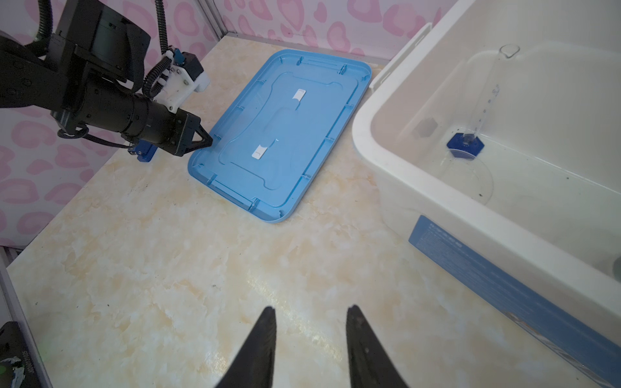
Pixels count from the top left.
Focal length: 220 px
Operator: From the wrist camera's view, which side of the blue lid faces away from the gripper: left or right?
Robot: Left
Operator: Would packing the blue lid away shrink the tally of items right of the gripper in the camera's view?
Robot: No
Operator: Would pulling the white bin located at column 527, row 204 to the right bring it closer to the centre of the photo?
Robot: No
